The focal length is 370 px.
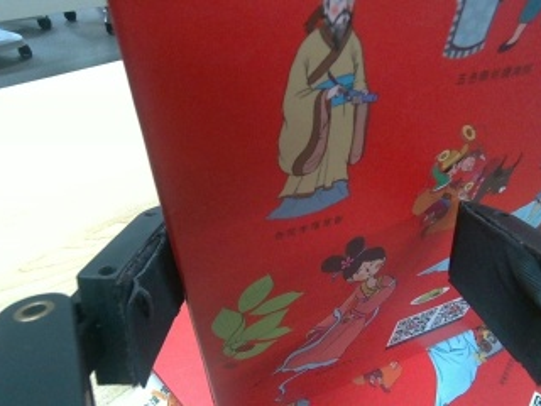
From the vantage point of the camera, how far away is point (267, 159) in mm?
67

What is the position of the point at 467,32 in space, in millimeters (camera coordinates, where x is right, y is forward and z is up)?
(36, 65, 31)

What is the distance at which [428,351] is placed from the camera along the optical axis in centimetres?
18.0

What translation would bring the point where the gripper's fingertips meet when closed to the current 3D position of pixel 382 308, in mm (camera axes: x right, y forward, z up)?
(27, 15, -30)

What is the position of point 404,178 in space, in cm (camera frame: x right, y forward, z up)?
(3.1, 8.3, 0.6)

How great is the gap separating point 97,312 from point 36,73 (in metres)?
1.82

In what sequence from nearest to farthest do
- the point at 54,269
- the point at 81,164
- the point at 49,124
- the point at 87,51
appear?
the point at 54,269, the point at 81,164, the point at 49,124, the point at 87,51

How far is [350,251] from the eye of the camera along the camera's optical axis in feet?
0.30

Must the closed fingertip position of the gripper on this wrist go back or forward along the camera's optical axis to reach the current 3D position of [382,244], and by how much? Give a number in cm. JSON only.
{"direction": "back", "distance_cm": 1.7}

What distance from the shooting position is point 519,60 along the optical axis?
0.07 metres

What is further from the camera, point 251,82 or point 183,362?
point 183,362

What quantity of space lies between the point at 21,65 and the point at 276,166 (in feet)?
6.31

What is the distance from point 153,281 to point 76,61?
73.55 inches

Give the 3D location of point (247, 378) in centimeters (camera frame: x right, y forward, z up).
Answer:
(-0.7, 11.9, -5.7)

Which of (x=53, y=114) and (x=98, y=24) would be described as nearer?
(x=53, y=114)

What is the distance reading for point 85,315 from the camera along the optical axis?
2.58 inches

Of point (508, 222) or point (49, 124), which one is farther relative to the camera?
point (49, 124)

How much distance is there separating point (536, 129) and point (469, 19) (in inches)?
1.81

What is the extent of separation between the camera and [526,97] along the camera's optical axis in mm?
82

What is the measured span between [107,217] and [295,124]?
0.23 meters

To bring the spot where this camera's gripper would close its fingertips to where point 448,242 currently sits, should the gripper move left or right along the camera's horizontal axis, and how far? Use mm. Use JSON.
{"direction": "right", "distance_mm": 42}

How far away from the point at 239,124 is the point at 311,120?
1.3 centimetres

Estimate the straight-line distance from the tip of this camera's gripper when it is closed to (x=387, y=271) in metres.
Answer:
0.03

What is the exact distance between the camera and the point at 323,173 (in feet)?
0.24

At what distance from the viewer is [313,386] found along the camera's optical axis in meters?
0.16

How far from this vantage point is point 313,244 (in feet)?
0.28

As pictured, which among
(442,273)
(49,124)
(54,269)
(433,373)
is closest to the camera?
(442,273)
